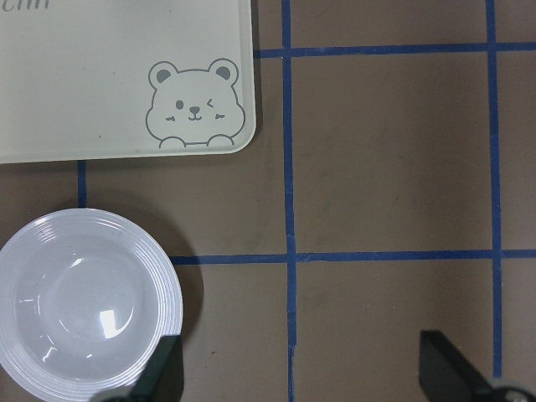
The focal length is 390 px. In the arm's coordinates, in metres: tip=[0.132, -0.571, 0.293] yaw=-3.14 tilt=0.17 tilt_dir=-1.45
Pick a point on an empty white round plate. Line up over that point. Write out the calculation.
Empty white round plate: pixel (84, 305)
Where the gripper would land: (286, 264)
Error right in the picture ≈ -0.237 m
Error up in the picture ≈ -0.043 m
Picture right, in the arm's axes = (cos(yaw), sin(yaw)) = (cos(-3.14), sin(-3.14)) = (-1.000, -0.002)
Picture up, in the arm's axes = (-sin(yaw), cos(yaw)) = (0.002, -1.000)
Move = error right * picture right + error up * picture up = -0.237 * (-1.000, -0.002) + (-0.043) * (0.002, -1.000) = (0.237, 0.043) m
Target = tip + move = (0.132, -0.571) + (0.237, 0.043) = (0.369, -0.528) m
Distance to move = sqrt(0.237^2 + 0.043^2) = 0.241 m
Lined up before the move (within 0.02 m)? 0.241 >= 0.02, so no
